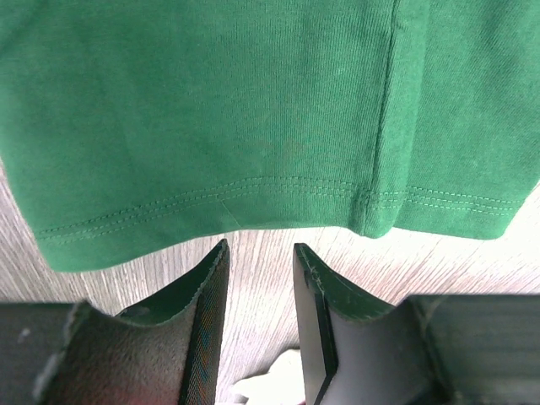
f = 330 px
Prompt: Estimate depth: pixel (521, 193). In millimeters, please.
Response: 137 mm.

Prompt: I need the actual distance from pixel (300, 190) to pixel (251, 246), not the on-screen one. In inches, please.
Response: 2.2 in.

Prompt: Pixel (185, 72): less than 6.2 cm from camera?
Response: No.

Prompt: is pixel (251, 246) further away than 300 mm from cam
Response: No.

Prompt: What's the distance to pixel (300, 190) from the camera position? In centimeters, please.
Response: 13.6 cm.

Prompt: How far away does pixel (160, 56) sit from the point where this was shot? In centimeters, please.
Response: 10.4 cm.

